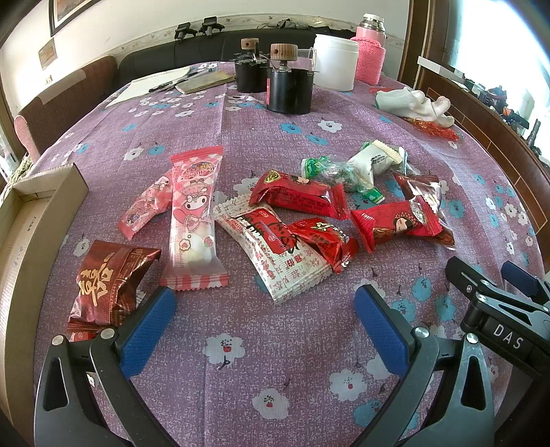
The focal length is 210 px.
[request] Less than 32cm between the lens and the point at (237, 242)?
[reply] yep
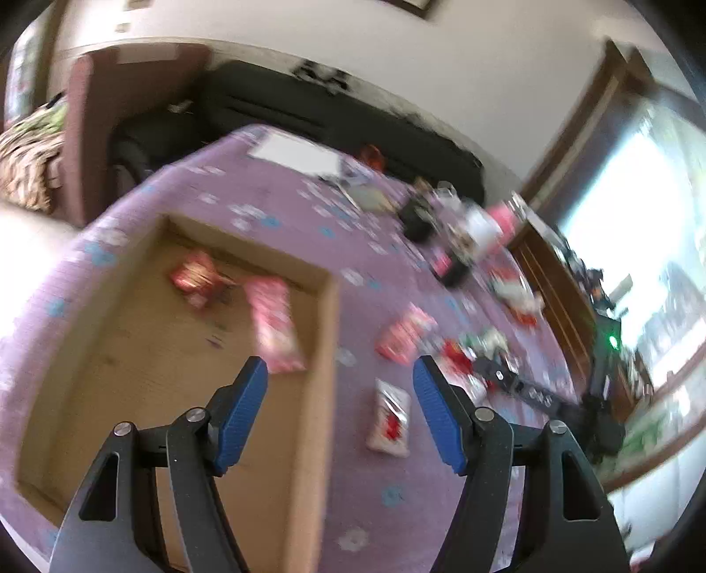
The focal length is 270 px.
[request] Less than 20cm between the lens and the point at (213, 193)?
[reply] nope
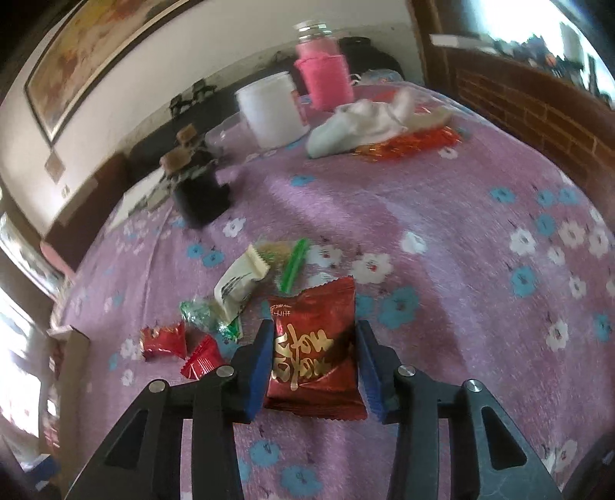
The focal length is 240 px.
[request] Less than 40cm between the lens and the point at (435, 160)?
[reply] yep
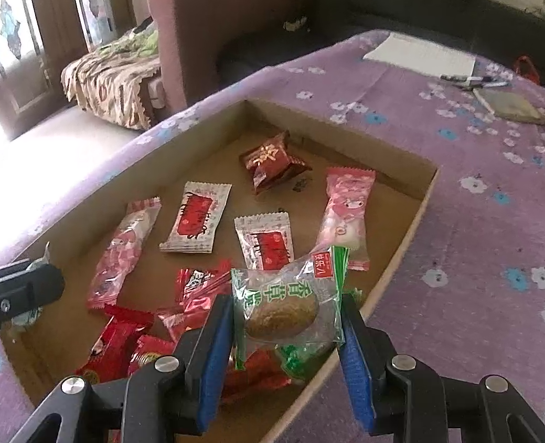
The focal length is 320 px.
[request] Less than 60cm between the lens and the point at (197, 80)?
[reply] nope
